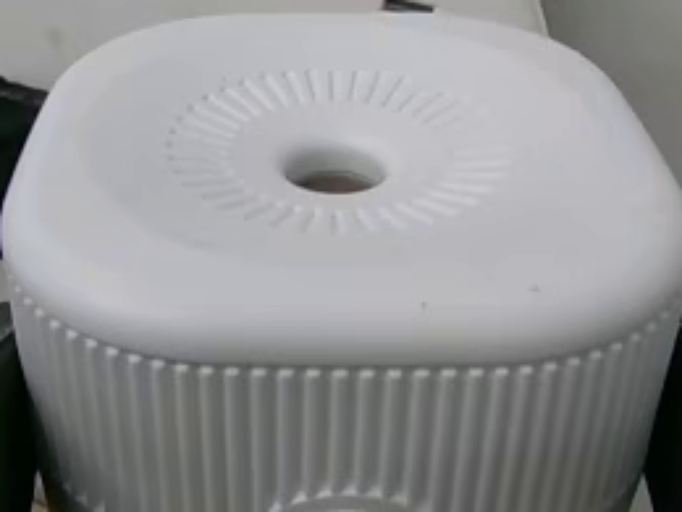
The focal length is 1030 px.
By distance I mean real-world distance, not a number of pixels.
From the spot at pixel (234, 43) to the spot at pixel (402, 261) it is 4.3 cm.
The spot at pixel (234, 43) sits 10.8 cm from the camera.
The spot at pixel (460, 245) lies at roughly 7.7 cm from the camera.
The estimated depth of the spot at pixel (219, 195) from the camera is 8.3 cm.
Seen from the camera, the spot at pixel (45, 187) lies at a depth of 8.1 cm.
Taking depth into account, the spot at pixel (166, 221) and the spot at pixel (45, 187) are 1.1 cm apart.
The z-distance from the camera to the spot at pixel (190, 392) is 7.2 cm.
